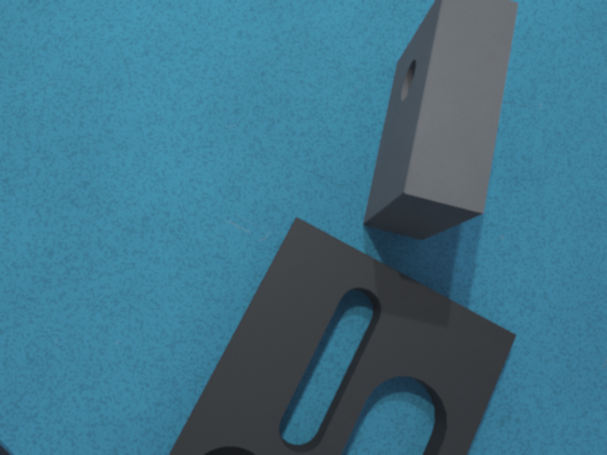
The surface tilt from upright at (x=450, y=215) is 0°.
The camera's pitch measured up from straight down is 12°.
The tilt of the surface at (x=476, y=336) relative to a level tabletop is 0°.
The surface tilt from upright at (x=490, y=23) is 90°.
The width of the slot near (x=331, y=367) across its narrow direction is 0.7 in.
